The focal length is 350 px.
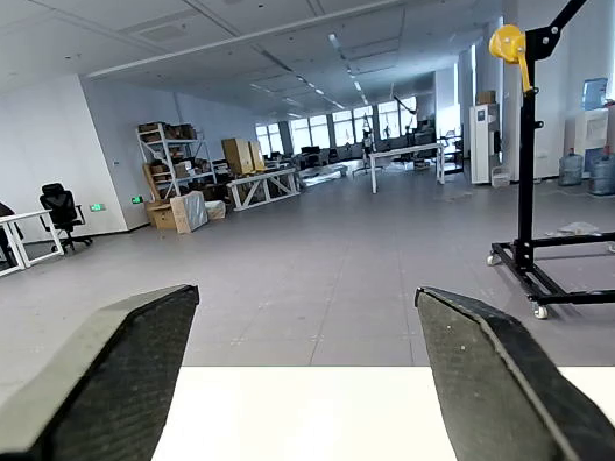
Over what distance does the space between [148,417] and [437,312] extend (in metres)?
0.07

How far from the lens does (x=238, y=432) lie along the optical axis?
356 mm

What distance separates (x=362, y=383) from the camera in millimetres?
396

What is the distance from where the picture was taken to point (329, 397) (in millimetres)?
384

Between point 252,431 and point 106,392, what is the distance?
0.34 m

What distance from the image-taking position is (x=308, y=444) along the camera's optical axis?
32.5cm

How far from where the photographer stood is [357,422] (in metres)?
0.34

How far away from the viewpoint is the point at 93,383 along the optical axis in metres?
0.06

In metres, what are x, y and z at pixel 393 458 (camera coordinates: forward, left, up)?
(0.294, -0.076, -0.202)

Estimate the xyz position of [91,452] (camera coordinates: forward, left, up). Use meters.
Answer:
(0.061, 0.039, -0.040)

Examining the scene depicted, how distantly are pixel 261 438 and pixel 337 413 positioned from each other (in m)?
0.08

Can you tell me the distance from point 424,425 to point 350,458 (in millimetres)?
80

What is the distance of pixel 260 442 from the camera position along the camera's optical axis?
1.105ft

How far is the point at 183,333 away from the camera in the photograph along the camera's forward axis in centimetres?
9.2

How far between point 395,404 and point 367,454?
69mm

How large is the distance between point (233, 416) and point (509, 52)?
6.962ft

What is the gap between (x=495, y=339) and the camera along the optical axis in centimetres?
6.2

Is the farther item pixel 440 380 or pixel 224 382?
pixel 224 382

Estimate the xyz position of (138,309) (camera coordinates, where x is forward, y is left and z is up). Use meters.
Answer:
(0.073, 0.035, -0.016)
